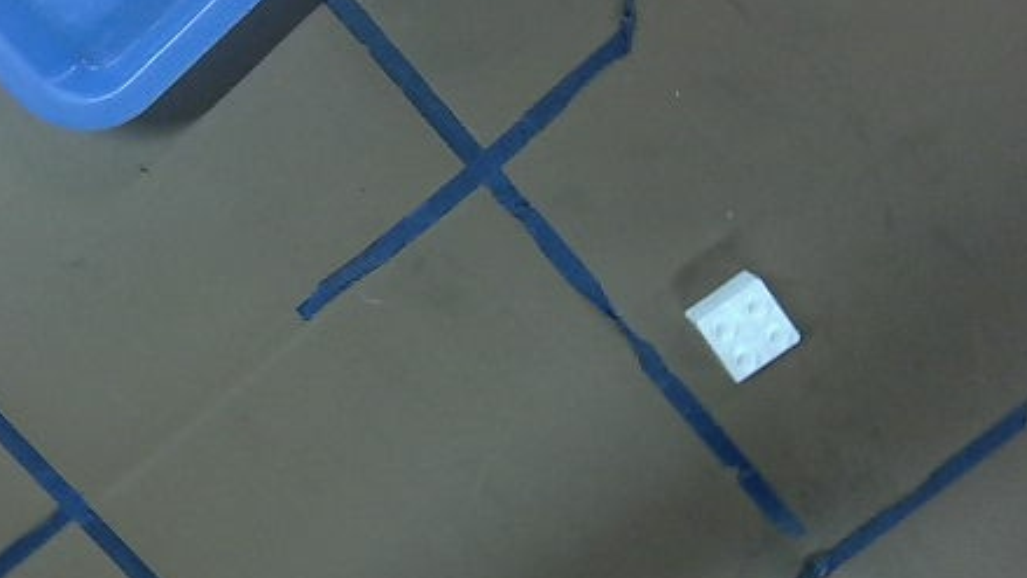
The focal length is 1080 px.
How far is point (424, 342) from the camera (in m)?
0.456
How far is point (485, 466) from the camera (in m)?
0.464
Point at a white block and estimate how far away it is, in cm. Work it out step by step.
Position in the image: (742, 321)
Opposite edges: (719, 290), (768, 361)
Apparent size = √((768 - 719)² + (361 - 290)²) = 86 px
Real size ≈ 3.7 cm
Depth = focal length × real size / apparent size = 1080 × 3.7 / 86 = 46.5 cm
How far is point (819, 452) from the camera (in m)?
0.456
